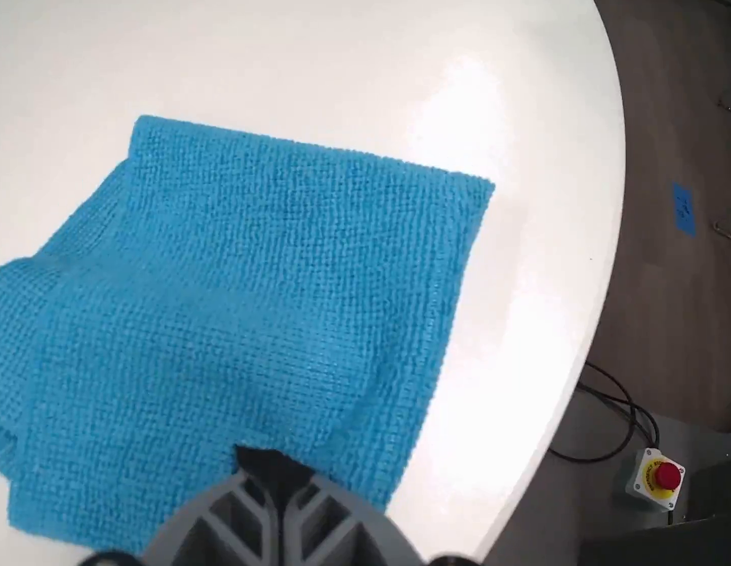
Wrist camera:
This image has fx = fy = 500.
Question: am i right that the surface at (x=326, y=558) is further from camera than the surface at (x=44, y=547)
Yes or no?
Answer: no

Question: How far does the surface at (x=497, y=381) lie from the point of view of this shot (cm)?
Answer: Looks like 13.9 centimeters.

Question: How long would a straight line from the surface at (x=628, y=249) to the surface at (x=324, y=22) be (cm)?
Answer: 107.8 centimeters

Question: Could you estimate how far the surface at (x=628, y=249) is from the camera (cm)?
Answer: Around 111.9 centimeters.

